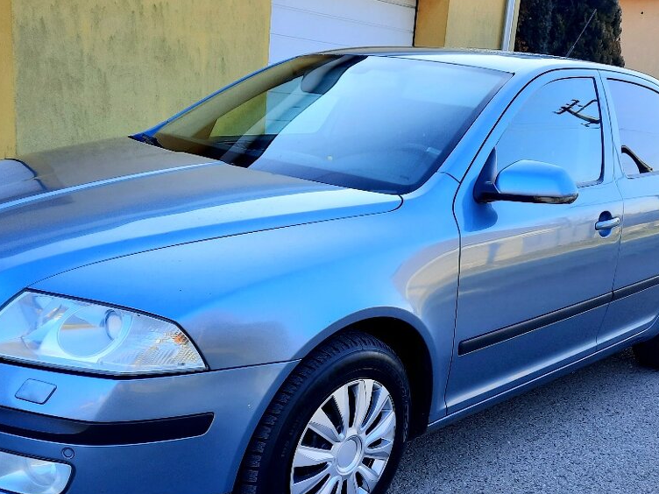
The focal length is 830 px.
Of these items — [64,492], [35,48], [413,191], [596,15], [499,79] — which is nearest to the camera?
[64,492]

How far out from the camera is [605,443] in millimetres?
3633

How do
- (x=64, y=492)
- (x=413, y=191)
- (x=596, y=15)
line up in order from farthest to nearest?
(x=596, y=15) > (x=413, y=191) > (x=64, y=492)

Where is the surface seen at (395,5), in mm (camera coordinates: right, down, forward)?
(750, -2735, 9510)

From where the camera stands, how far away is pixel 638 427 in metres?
3.84

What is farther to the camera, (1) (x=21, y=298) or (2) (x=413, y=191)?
(2) (x=413, y=191)

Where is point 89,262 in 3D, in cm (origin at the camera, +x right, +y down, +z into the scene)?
(-62, 4, 212)

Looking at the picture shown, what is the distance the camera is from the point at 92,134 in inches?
256

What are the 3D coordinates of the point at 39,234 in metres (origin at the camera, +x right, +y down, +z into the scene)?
(-0.79, -0.03, 2.25)

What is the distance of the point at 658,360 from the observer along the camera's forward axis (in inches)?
181

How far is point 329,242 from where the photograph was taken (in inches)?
96.1

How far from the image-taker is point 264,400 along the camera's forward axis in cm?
222

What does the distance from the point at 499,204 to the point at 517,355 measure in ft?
2.05

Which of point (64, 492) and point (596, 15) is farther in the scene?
point (596, 15)

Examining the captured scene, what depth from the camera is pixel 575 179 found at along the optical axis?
3.44m

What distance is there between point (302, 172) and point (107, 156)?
791 millimetres

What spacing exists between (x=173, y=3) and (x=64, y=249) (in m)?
5.15

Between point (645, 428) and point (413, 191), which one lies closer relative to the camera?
point (413, 191)

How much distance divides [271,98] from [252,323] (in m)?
1.71

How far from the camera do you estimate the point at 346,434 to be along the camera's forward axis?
252 cm

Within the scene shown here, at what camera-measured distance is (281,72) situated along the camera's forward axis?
13.0 ft

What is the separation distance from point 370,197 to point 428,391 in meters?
0.70

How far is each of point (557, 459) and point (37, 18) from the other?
185 inches
